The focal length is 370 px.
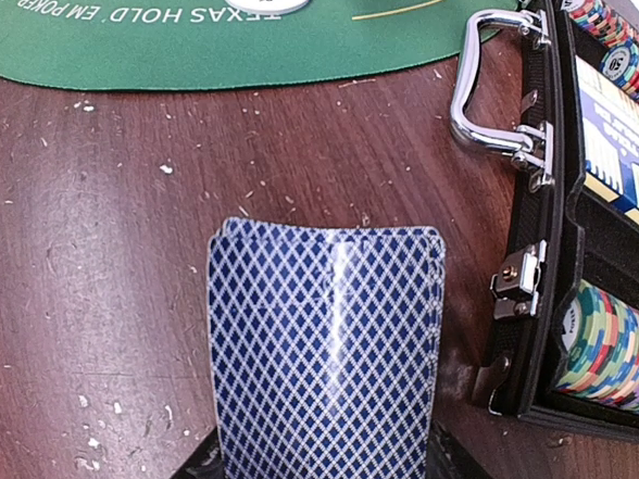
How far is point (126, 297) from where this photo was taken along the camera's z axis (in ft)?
0.37

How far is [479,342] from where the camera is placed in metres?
0.13

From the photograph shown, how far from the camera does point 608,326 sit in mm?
89

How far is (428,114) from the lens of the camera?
0.15 meters

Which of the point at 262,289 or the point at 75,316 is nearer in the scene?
the point at 262,289

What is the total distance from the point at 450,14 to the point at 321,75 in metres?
0.10

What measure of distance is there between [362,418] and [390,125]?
0.12 meters

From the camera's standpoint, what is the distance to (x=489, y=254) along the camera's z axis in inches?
5.47

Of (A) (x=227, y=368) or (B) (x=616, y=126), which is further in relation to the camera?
(B) (x=616, y=126)

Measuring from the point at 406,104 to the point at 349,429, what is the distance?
132 mm

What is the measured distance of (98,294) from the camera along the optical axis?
11.1 centimetres

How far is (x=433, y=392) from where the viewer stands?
3.20 inches

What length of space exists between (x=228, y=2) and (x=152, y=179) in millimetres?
99

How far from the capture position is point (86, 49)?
0.14 meters

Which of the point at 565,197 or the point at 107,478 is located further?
the point at 565,197

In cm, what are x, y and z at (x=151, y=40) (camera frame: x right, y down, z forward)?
(-7.7, -9.1, 14.1)

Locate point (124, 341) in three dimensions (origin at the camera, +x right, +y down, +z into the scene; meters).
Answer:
(-0.065, 0.034, 0.109)

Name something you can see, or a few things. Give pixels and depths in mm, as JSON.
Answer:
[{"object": "deck", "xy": [329, 343], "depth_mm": 82}]
